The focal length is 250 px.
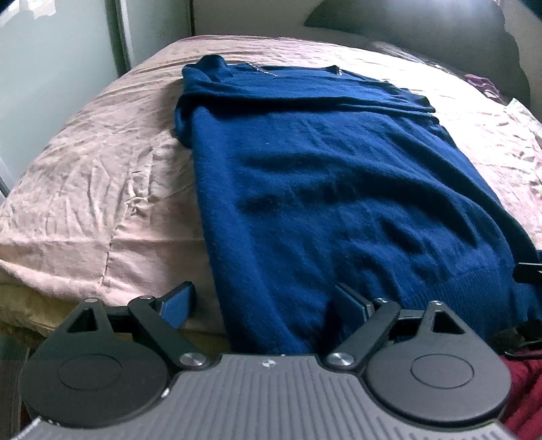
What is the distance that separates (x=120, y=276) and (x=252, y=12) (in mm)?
1774

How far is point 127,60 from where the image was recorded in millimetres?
771

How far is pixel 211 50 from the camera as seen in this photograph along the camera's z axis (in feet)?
1.835

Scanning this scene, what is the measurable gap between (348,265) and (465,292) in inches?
4.20

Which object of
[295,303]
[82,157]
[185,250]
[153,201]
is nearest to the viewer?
[295,303]

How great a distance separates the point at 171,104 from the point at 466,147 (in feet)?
1.616

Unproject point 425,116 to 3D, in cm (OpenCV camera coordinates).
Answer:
(26.0, -18.2, 32.8)

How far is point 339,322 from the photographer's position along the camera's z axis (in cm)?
14.4

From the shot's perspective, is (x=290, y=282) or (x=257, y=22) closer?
(x=290, y=282)

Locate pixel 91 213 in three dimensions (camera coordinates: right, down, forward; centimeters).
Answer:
(-16.5, -1.3, 19.2)

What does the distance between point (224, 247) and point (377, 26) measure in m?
1.821

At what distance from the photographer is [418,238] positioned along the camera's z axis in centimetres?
17.8

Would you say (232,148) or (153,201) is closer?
(153,201)

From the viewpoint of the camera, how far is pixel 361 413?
0.135 ft

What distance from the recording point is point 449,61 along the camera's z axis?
1169 millimetres

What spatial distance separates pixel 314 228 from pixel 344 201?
0.133ft

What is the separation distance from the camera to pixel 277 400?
4.7 centimetres

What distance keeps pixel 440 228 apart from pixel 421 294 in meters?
0.075

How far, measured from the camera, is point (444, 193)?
20.2 cm

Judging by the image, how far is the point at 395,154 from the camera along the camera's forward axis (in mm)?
256

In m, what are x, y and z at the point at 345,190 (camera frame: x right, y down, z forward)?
(0.066, -0.031, 0.208)

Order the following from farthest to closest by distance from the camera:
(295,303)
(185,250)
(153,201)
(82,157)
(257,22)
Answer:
(257,22) → (82,157) → (153,201) → (185,250) → (295,303)

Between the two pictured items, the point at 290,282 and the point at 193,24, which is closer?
the point at 290,282
